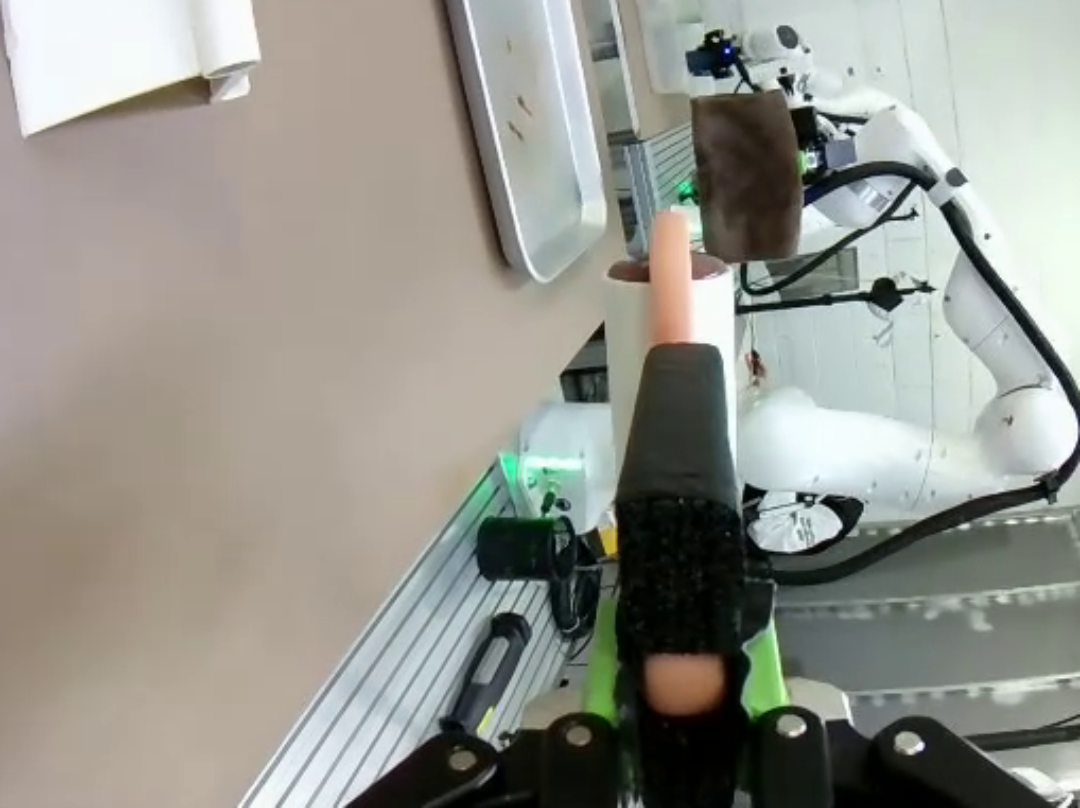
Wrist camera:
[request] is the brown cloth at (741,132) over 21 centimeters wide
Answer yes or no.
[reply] no
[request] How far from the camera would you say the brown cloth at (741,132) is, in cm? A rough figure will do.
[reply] Around 69 centimeters.
